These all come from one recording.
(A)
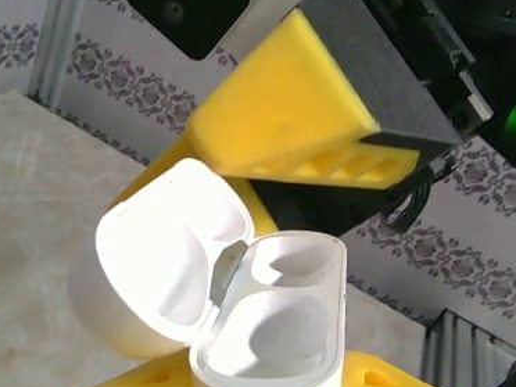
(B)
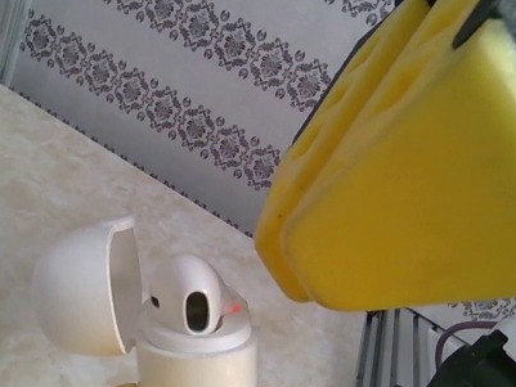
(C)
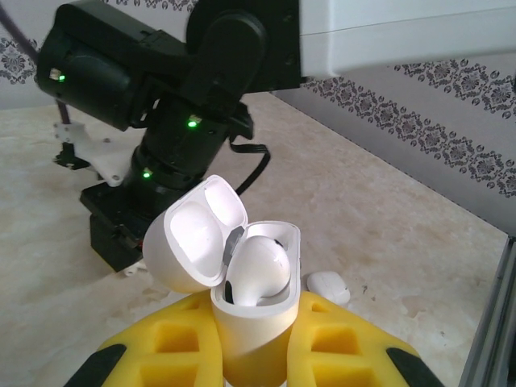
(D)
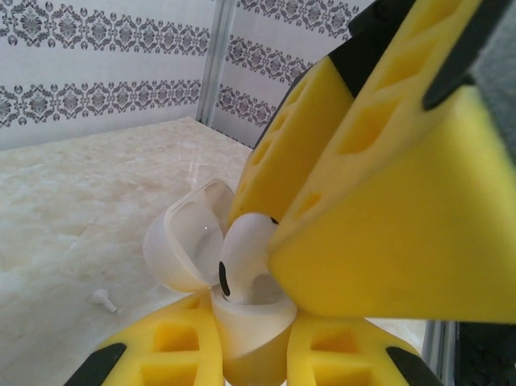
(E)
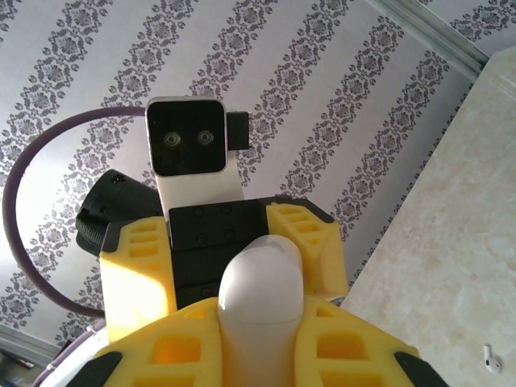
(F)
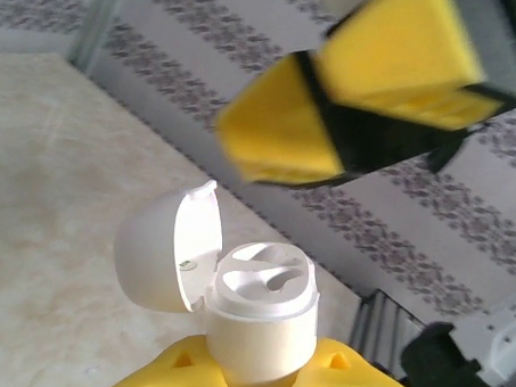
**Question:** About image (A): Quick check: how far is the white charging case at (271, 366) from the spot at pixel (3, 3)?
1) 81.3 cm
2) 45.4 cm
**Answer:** 1)

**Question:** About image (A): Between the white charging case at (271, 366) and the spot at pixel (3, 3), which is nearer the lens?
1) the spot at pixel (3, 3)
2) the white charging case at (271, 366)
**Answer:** 2)

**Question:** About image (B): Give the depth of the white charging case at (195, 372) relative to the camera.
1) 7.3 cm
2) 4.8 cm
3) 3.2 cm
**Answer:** 1)

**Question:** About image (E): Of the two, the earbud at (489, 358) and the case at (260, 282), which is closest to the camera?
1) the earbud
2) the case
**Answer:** 2)

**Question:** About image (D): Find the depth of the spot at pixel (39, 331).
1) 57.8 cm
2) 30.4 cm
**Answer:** 2)

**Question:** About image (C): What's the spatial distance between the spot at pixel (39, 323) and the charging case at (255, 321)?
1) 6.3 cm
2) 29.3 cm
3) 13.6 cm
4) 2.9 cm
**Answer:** 2)

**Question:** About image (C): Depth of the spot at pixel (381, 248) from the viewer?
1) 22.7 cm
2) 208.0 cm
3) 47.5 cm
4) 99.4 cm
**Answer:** 3)

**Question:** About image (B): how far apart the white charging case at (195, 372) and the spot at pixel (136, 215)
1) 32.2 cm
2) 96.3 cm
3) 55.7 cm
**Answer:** 3)

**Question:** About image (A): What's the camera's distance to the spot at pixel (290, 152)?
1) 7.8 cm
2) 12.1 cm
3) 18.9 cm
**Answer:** 2)

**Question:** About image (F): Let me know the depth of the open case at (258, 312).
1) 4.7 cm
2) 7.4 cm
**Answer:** 2)

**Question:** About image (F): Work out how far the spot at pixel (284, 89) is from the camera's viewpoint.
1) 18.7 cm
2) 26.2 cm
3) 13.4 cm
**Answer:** 1)

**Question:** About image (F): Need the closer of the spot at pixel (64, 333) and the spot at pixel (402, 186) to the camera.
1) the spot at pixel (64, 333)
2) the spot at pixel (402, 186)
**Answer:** 1)

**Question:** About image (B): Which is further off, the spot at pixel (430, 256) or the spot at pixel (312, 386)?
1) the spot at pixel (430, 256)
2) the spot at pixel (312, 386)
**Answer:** 2)

